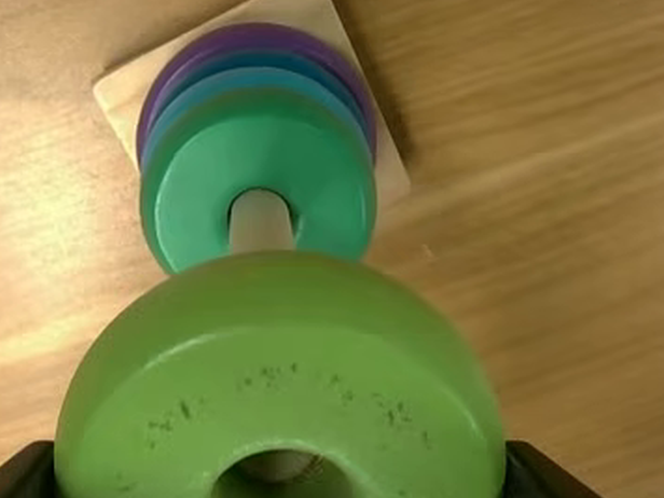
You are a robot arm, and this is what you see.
1. distance camera the peg at (260, 222)
In mm, please.
157
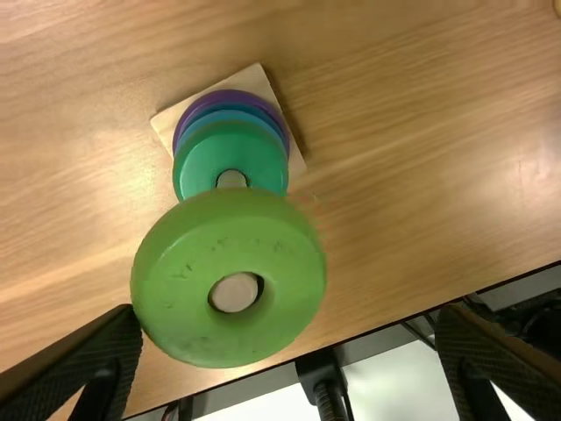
2. distance camera the surface at (204, 103)
In mm, please.
205
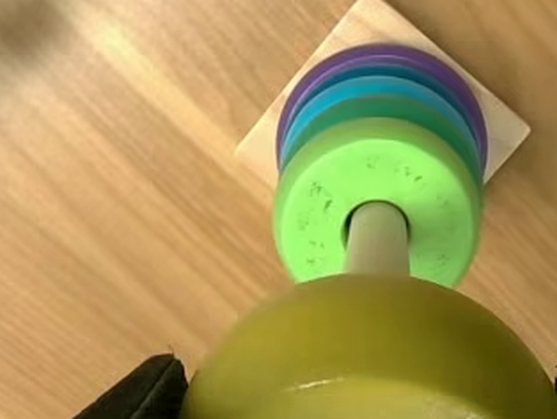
3. distance camera the peg at (380, 242)
In mm, please.
148
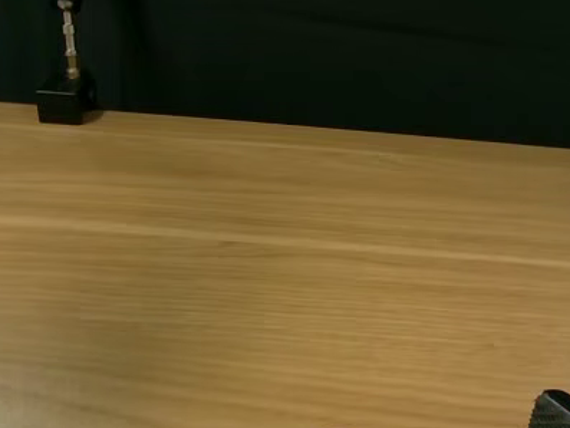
4. distance camera the surface at (527, 305)
In mm, please.
381
